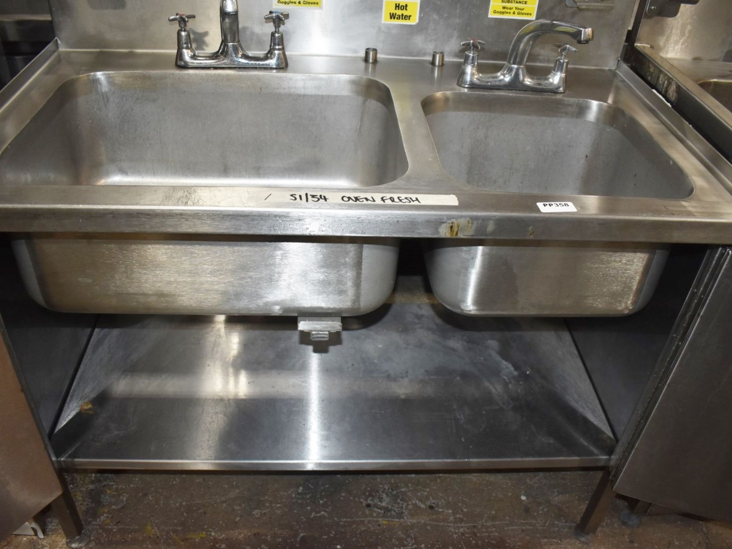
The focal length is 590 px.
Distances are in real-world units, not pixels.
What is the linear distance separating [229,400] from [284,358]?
19 cm

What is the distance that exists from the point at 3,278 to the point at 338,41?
86cm

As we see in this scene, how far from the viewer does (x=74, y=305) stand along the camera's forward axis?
1.01 m

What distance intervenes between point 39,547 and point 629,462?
4.30ft

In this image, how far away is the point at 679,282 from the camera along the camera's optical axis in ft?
3.49

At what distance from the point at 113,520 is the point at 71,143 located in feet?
2.88

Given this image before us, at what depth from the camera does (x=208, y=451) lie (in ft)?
4.24

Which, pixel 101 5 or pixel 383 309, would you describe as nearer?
pixel 101 5

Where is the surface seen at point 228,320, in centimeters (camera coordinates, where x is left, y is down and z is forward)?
(39, 13, 166)

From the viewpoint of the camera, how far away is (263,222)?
844 millimetres

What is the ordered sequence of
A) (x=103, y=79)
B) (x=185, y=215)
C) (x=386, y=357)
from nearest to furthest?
1. (x=185, y=215)
2. (x=103, y=79)
3. (x=386, y=357)

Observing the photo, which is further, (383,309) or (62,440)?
(383,309)

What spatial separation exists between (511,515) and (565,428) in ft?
0.90

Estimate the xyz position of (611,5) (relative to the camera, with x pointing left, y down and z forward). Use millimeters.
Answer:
(-564, -618, 1343)

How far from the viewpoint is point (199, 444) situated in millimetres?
1304

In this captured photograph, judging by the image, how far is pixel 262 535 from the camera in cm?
139

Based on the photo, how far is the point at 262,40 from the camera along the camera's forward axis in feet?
4.45

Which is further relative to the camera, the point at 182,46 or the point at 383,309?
the point at 383,309

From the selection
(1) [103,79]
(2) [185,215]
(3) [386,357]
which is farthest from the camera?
(3) [386,357]

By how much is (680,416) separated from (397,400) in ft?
2.04

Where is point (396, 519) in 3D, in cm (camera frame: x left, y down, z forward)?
(-7, 60, 144)

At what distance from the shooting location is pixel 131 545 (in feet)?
4.44

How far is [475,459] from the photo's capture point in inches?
52.1
